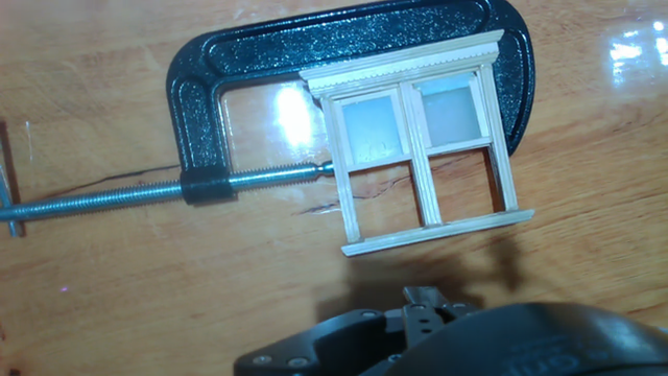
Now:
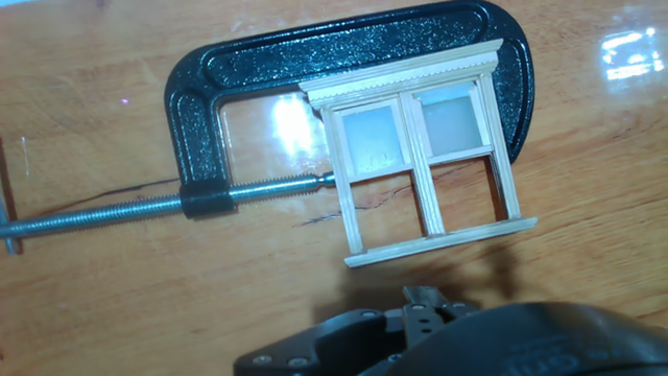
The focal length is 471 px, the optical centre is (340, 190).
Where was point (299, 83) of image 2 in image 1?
[299, 71]
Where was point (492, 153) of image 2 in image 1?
[490, 144]
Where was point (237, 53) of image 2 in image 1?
[238, 41]
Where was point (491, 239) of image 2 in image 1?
[488, 230]
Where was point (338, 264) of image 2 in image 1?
[336, 253]
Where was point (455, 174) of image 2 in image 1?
[454, 166]
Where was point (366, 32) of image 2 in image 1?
[368, 21]
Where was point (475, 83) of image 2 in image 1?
[475, 73]
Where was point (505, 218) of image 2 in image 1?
[502, 210]
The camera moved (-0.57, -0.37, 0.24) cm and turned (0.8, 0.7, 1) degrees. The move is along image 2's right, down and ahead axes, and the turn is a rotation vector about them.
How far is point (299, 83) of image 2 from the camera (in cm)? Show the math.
In image 1: (299, 71)
Lens distortion: small
Corrected for the turn = (299, 71) rotated by (-0.8, -0.7, -1) degrees = (291, 79)
Disparity in x = 291 - 299 = -8 px, too small to triangulate
Depth ≈ 38.2 cm
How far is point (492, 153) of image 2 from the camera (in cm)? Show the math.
In image 1: (490, 144)
Lens distortion: small
Corrected for the turn = (490, 144) rotated by (-0.8, -0.7, -1) degrees = (483, 148)
Disparity in x = 483 - 492 = -9 px, too small to triangulate
Depth ≈ 37.6 cm
